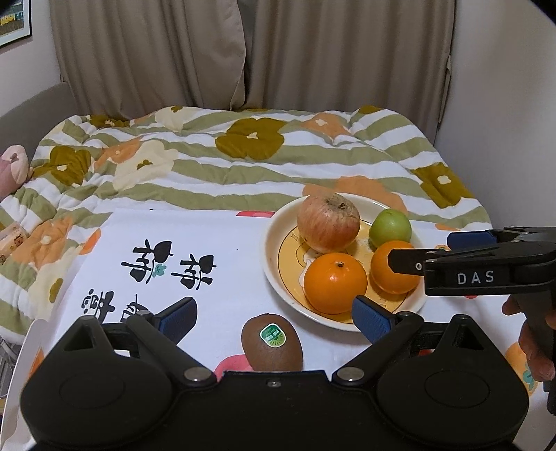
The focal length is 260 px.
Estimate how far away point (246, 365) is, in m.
0.22
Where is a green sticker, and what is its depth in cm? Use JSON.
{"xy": [272, 341], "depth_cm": 20.1}
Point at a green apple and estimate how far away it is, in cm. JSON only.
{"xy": [390, 228], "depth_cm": 28.1}
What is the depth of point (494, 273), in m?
0.09
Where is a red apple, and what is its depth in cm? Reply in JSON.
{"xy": [328, 222], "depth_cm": 26.3}
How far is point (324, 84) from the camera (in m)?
1.10
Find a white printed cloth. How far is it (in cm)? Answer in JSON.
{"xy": [194, 249], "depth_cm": 32.1}
